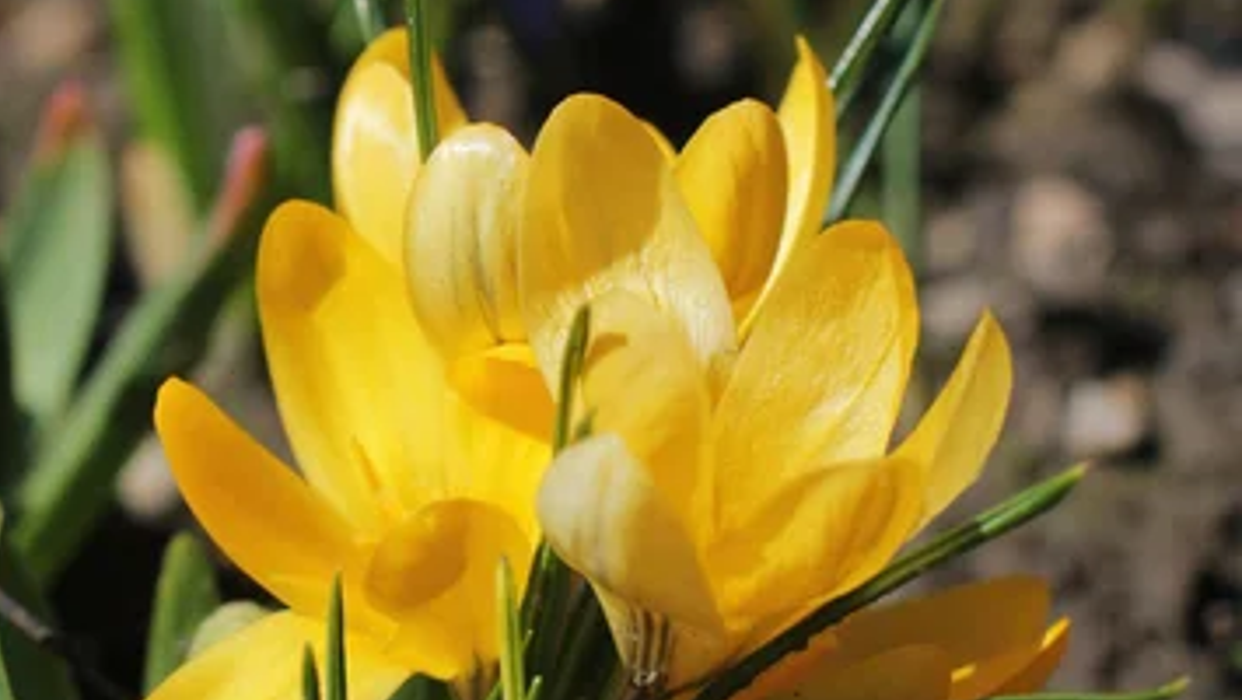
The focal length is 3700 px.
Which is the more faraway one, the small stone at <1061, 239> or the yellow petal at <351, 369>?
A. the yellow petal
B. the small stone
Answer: B. the small stone
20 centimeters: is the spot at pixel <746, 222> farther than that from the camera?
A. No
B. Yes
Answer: B. Yes
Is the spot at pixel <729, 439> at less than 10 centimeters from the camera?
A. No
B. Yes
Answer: A. No
